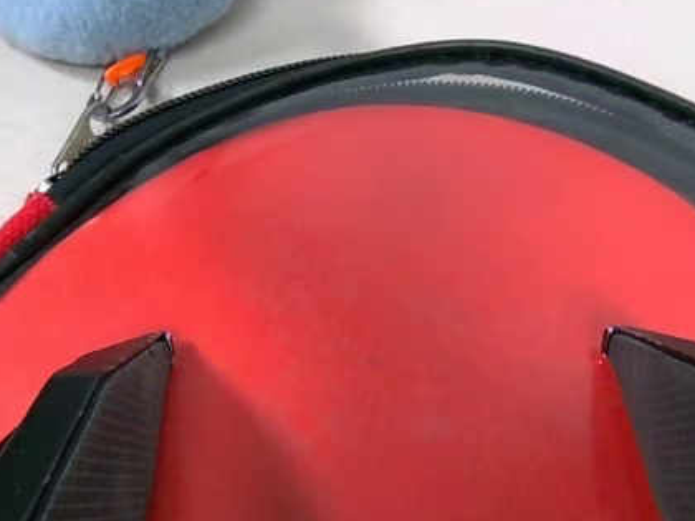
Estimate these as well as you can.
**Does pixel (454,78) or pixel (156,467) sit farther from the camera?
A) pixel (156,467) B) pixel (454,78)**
B

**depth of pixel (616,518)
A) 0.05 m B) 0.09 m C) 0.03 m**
B

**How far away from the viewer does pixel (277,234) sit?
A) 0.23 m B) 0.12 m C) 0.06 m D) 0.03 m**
B

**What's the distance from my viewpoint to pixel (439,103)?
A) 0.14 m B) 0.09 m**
A

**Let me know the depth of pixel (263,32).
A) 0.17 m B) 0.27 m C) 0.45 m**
A

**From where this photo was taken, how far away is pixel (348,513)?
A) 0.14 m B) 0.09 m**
B

